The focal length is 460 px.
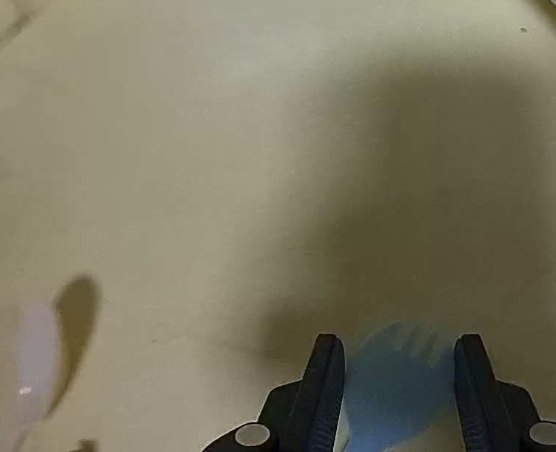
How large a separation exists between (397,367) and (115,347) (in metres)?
0.115

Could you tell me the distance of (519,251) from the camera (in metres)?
0.134

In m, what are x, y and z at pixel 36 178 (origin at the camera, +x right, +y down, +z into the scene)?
(-0.144, -0.027, 0.241)

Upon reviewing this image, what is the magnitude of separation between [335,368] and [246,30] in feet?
0.579

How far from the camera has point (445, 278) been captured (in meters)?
0.141

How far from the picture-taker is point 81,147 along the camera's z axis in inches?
9.20

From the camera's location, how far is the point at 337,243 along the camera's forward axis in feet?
0.523

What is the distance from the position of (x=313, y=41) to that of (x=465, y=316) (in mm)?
140

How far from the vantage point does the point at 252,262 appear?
0.169m

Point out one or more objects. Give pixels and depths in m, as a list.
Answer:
- blue fork [385, 396]: 0.134 m

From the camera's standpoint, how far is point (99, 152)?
0.741ft

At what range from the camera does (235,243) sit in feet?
0.574

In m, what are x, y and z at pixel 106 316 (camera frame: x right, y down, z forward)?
(-0.076, 0.038, 0.187)

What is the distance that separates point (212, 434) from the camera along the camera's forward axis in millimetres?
151

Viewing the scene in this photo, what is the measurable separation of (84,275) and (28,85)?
7.06 inches

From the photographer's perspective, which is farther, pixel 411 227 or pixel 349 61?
pixel 349 61

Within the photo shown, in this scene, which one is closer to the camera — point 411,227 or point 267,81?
point 411,227
